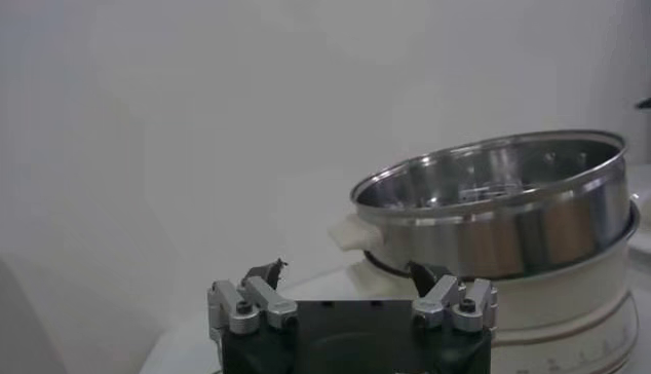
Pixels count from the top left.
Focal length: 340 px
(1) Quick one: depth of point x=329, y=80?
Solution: 67.3cm.
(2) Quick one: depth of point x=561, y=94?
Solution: 78.3cm.
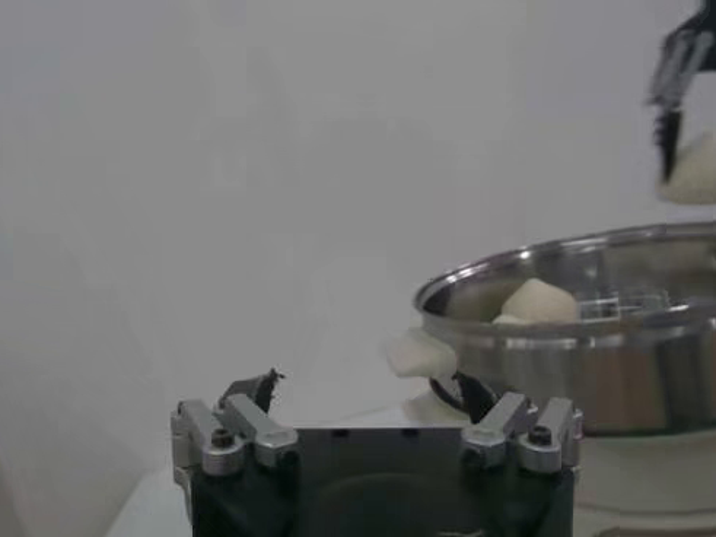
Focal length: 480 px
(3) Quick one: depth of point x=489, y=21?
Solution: 68.3cm.
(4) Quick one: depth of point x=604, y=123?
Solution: 72.8cm.
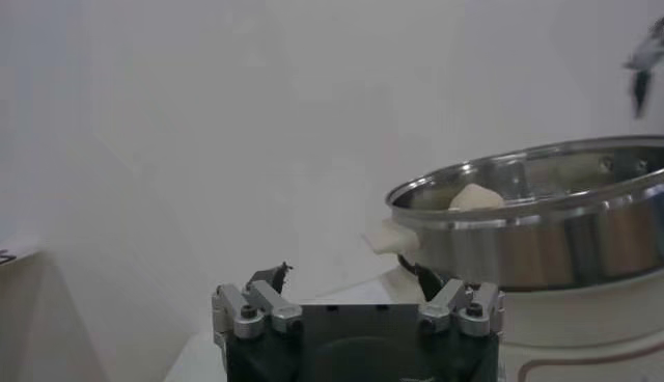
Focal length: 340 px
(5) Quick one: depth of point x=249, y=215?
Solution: 67.8cm.
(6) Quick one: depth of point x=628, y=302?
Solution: 25.0cm.
